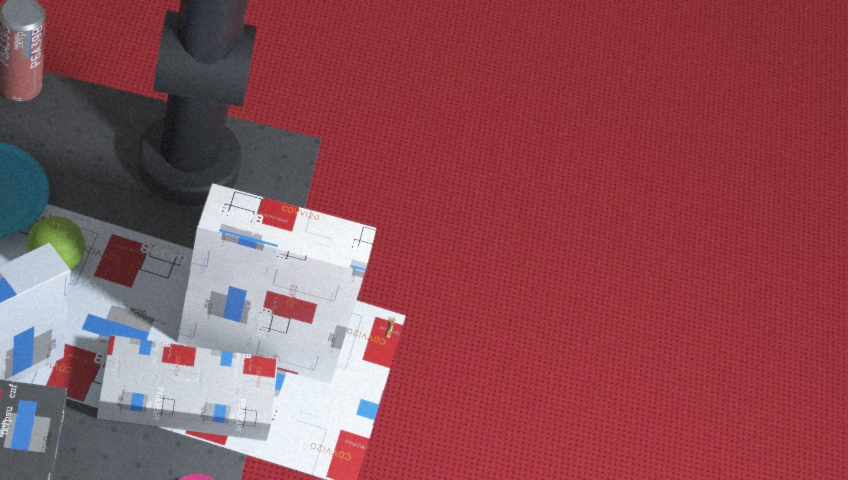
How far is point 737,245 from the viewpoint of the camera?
3.100 meters

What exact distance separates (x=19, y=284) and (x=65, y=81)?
0.452m

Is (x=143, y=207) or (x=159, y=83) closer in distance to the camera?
(x=159, y=83)

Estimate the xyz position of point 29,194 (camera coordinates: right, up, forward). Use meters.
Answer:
(-0.455, 0.052, 2.110)

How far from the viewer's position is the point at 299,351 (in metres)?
2.013

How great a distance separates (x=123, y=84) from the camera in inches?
119.61

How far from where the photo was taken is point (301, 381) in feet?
6.715

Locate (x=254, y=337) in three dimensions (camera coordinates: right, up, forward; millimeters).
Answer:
(-186, -107, 2007)

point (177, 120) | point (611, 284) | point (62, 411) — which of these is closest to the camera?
point (62, 411)

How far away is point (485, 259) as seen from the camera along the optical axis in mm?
2975

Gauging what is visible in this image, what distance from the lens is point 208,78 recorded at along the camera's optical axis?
1997 millimetres

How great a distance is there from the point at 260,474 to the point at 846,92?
138.0 cm

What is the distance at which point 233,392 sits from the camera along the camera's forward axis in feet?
6.483

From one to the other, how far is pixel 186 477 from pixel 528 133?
1.370m

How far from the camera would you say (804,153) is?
10.684 ft

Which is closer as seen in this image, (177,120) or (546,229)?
(177,120)

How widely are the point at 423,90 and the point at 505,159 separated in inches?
7.59

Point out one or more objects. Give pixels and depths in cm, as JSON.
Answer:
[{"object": "can", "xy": [21, 49], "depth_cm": 212.0}]
